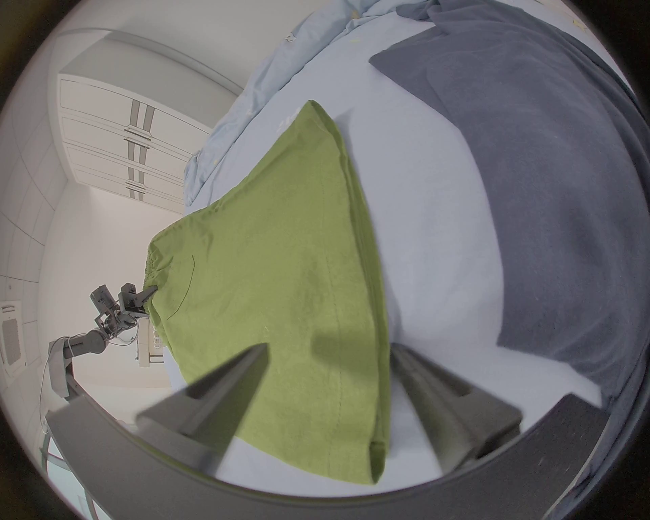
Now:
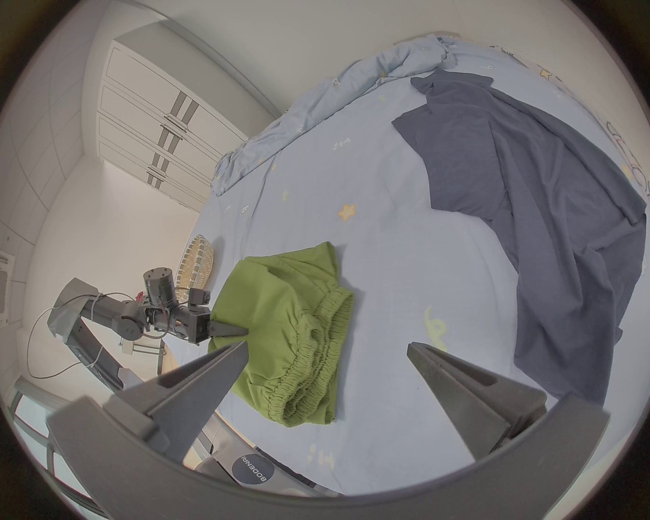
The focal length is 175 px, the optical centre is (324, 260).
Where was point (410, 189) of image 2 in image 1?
[433, 239]
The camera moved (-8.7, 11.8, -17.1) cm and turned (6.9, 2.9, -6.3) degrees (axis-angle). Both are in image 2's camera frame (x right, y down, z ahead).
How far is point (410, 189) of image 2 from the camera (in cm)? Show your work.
Same point in image 1: (433, 239)
Lens distortion: too large to triangulate
Depth ≈ 25.1 cm
